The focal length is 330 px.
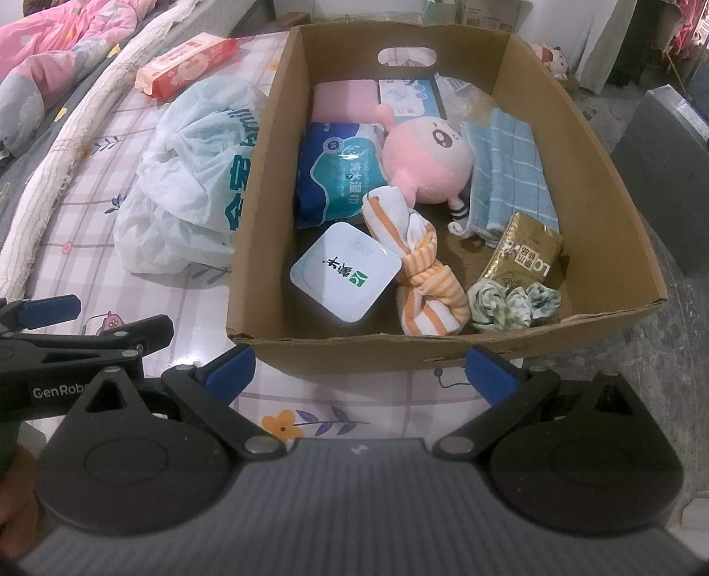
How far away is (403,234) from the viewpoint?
250 millimetres

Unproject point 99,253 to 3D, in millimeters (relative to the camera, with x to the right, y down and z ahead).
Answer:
(-327, -29, 321)

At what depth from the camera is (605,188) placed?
21.3cm

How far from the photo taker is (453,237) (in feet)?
1.022

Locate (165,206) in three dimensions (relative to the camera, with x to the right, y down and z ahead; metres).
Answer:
(-0.158, -0.057, 0.231)

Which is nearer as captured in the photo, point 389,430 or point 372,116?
point 389,430

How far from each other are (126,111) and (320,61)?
0.393 metres

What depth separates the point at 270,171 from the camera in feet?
0.733

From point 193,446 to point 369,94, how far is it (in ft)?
1.354

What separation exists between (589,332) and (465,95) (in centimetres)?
31.0

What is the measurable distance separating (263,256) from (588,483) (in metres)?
0.200

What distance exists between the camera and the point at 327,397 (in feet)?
0.856

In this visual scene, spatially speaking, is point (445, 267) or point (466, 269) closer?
point (445, 267)

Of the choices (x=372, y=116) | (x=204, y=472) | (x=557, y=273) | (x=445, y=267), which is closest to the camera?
(x=204, y=472)

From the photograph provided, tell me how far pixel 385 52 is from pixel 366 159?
0.192 metres

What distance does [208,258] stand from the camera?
25.4cm

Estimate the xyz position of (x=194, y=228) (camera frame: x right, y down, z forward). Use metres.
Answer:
(-0.133, -0.039, 0.242)

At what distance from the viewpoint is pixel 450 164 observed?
26.3 centimetres

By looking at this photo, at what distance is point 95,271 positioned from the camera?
0.311 metres

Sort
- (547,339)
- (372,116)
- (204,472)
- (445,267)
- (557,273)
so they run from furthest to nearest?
(372,116)
(557,273)
(445,267)
(547,339)
(204,472)

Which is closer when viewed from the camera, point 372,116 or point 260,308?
point 260,308

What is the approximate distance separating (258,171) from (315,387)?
0.176 meters

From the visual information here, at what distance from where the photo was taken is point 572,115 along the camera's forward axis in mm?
239
